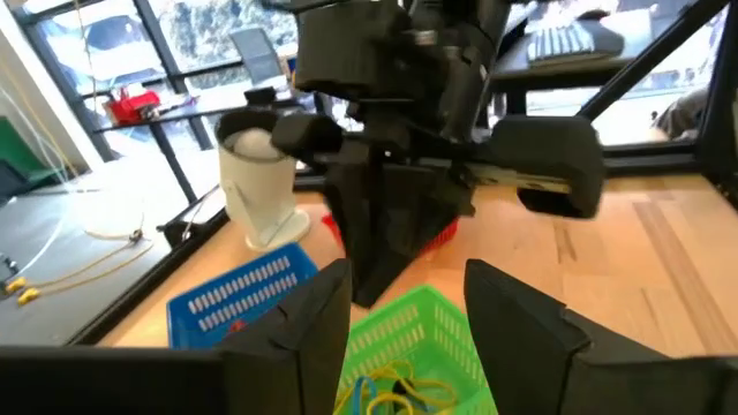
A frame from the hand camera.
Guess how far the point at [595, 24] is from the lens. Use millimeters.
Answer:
Estimated at 1033 mm.
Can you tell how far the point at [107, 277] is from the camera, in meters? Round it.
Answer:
Somewhere near 2.24 m.
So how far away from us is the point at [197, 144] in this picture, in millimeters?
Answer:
It's roughly 3824 mm from the lens.
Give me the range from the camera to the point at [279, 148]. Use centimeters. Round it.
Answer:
It's 23 cm away.
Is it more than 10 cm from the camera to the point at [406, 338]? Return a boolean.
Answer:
true
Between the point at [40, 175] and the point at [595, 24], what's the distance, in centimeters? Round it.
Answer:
Straight line: 484 cm.
